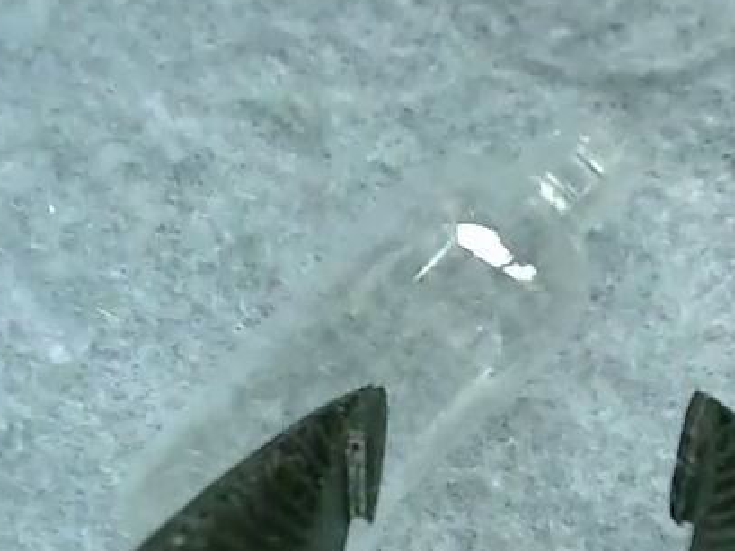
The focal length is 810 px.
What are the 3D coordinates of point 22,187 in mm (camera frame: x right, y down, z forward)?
(-75, -19, 187)

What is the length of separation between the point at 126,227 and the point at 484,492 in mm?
96

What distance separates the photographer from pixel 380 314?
171 millimetres

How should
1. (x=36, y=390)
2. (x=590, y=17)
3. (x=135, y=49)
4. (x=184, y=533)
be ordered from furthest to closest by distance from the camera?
(x=36, y=390) → (x=135, y=49) → (x=590, y=17) → (x=184, y=533)

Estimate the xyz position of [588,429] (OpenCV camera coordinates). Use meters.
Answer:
(0.046, 0.032, 0.164)

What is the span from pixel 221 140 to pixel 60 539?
0.104 meters

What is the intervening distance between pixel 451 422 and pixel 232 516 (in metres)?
0.079

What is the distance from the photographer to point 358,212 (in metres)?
0.168

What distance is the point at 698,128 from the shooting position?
0.488 feet

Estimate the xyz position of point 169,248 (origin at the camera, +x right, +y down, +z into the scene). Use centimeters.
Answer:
(-4.2, -0.6, 18.1)

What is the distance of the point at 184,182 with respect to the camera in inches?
6.97

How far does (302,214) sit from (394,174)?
2.1 centimetres

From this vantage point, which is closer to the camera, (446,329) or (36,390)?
(446,329)

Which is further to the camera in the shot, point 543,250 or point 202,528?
point 543,250

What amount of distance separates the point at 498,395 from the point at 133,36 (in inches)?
4.18

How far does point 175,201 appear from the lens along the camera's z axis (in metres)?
0.178

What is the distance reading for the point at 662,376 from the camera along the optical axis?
0.520 feet

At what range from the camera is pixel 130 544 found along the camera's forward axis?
7.80 inches

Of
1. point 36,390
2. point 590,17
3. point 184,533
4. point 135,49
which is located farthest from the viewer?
point 36,390

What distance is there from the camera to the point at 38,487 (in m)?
0.201

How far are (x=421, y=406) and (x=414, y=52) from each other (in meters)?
0.073

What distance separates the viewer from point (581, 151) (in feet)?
0.507

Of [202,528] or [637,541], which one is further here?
[637,541]
